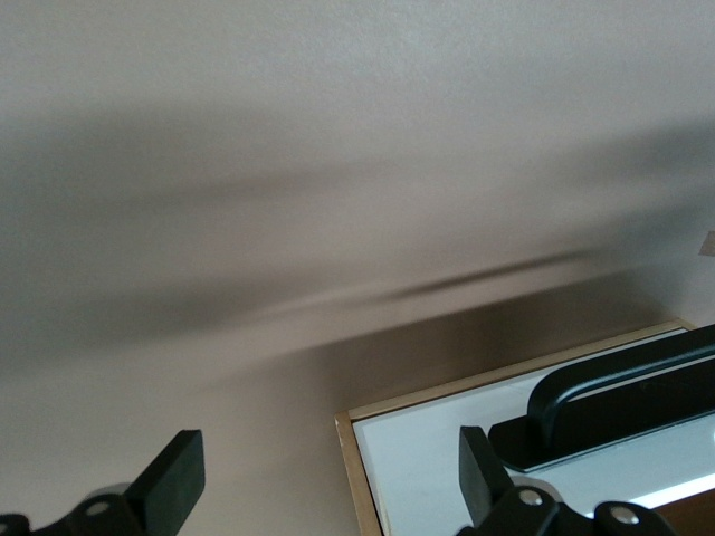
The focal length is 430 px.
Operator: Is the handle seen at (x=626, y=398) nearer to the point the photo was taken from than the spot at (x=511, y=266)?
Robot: yes
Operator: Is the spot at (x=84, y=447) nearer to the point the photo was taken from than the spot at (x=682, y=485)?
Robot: no
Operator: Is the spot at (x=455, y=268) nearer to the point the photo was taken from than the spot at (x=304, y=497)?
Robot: yes
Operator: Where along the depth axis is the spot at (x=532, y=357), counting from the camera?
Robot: roughly 39.9 cm
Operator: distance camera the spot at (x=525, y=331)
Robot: roughly 38.4 cm
